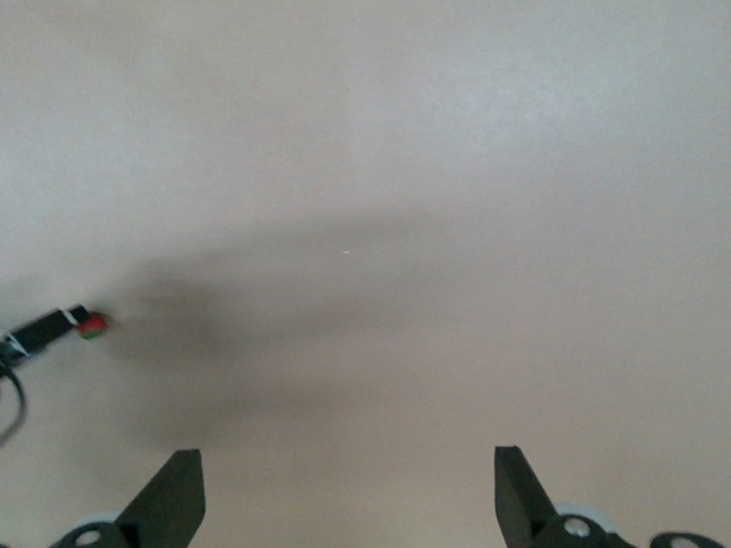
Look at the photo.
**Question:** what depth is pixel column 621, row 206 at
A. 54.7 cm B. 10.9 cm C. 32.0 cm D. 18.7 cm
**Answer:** A. 54.7 cm

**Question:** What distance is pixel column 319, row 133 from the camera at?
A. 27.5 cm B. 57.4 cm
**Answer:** B. 57.4 cm

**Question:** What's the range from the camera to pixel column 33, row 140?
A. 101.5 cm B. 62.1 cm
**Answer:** B. 62.1 cm

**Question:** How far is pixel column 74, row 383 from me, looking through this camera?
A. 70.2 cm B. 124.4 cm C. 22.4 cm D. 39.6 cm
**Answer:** A. 70.2 cm

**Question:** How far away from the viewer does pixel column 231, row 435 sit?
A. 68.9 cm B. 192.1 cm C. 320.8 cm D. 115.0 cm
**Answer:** A. 68.9 cm

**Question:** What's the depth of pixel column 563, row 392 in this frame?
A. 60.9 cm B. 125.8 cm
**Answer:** A. 60.9 cm

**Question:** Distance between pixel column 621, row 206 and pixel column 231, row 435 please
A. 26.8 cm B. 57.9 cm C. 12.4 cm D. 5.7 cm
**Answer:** B. 57.9 cm

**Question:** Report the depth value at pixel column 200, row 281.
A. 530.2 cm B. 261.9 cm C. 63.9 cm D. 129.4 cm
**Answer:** C. 63.9 cm

